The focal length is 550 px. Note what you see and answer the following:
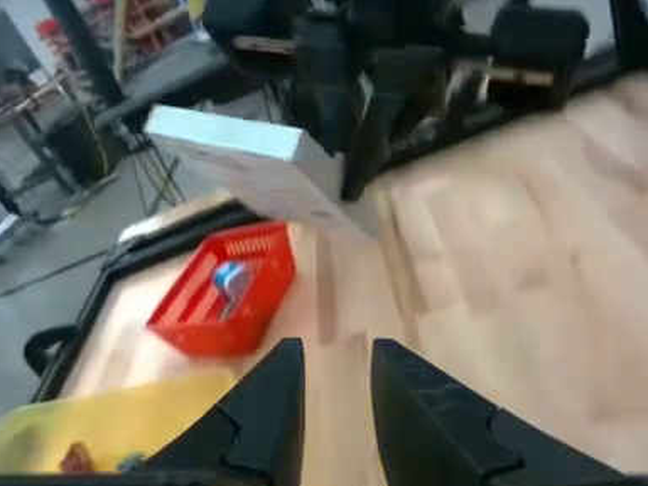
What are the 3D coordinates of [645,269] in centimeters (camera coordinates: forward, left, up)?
(40.5, -23.0, -1.9)

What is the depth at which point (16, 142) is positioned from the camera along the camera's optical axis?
395.3 cm

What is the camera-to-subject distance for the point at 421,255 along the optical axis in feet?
1.728

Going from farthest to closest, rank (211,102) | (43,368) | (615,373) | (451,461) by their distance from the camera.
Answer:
(211,102)
(43,368)
(615,373)
(451,461)

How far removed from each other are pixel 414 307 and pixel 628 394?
0.178 metres

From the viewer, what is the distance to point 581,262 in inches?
17.19

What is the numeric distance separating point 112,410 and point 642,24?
657mm

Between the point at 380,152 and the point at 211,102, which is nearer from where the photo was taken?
the point at 380,152

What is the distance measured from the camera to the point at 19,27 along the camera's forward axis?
3.894m

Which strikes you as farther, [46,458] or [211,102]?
[211,102]

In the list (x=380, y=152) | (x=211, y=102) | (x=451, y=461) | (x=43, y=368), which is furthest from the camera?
(x=211, y=102)

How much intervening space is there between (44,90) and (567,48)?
4.469m

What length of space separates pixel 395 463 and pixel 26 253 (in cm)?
426.2

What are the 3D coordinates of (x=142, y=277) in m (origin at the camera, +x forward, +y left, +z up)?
(0.746, 0.254, -0.048)

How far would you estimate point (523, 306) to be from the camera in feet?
1.388

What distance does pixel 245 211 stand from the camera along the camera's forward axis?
0.751 meters

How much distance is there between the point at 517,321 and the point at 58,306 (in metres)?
2.951

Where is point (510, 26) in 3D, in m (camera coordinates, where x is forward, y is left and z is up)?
(0.241, -0.079, 0.092)

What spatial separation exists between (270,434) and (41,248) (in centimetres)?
418.0

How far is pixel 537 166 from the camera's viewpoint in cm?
56.7

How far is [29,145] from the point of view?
399.4 centimetres

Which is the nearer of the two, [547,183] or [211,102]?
[547,183]

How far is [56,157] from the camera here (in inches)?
156.67
